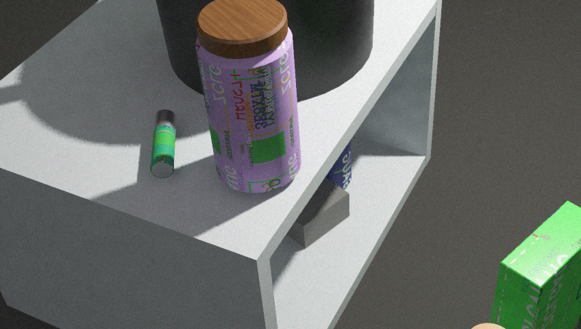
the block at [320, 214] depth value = 844 millimeters
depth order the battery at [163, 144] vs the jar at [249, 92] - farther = The battery
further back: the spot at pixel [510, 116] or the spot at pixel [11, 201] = The spot at pixel [510, 116]
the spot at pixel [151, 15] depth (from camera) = 822 millimeters
